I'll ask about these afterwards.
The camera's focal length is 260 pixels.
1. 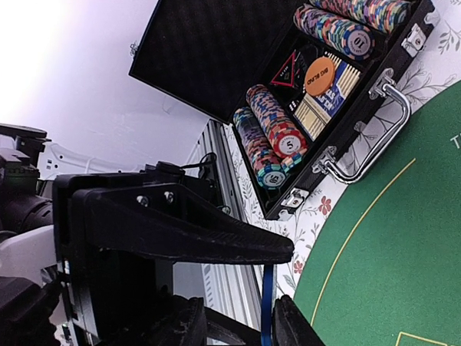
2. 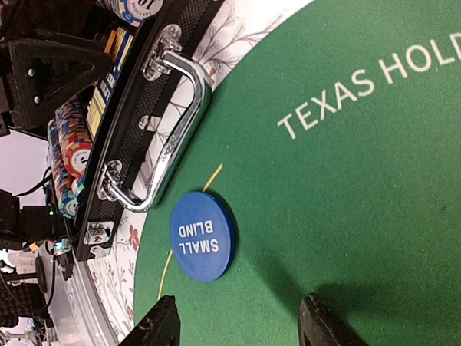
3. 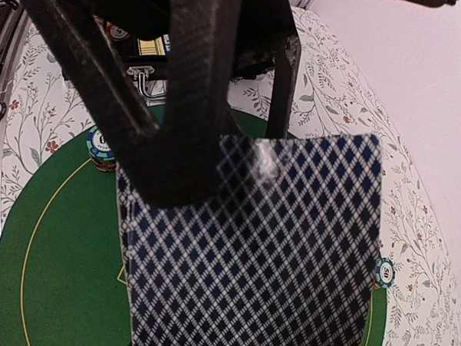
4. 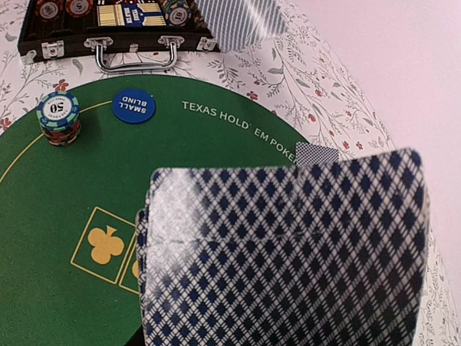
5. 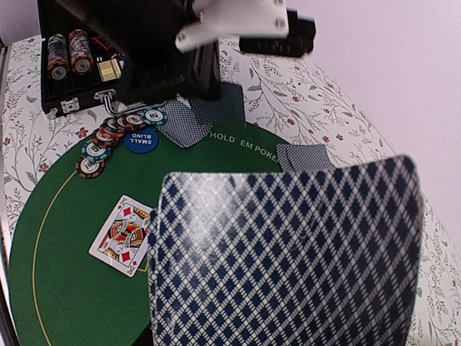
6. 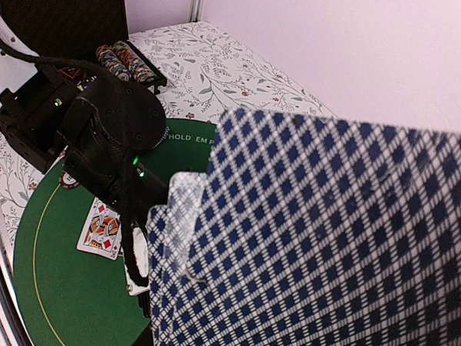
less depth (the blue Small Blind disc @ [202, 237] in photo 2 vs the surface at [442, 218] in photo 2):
the surface at [442, 218] in photo 2
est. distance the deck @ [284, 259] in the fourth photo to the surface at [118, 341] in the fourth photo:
19 cm
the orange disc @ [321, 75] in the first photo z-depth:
27 cm
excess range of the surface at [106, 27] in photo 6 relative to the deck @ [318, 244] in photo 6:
44 cm
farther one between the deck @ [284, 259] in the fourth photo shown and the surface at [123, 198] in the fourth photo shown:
the surface at [123, 198] in the fourth photo shown
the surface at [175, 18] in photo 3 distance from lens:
4 cm
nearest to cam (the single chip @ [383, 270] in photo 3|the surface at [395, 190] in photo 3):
the single chip @ [383, 270] in photo 3
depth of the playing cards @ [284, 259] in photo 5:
5 cm
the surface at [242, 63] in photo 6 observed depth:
65 cm
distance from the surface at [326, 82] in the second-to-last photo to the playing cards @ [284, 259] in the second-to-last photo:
62 cm
